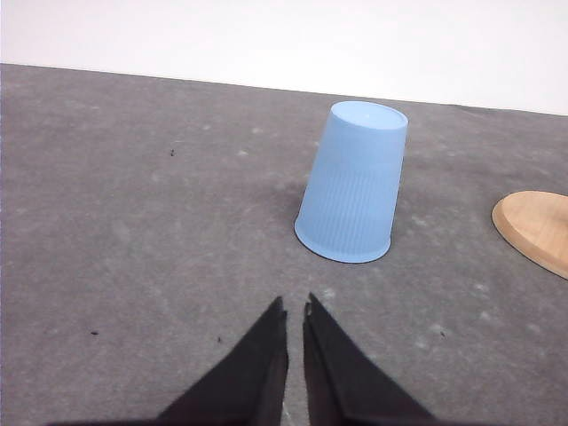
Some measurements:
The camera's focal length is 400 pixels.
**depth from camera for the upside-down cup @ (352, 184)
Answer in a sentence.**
The distance between the lens and the upside-down cup @ (352, 184) is 296mm.

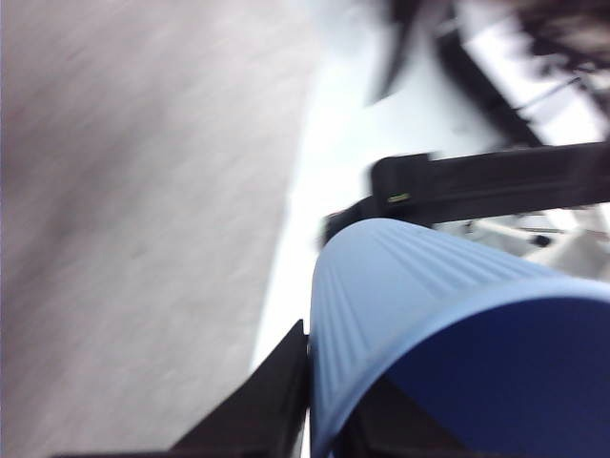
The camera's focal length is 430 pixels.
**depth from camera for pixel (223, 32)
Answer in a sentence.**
The distance between the lens and pixel (223, 32) is 563mm.

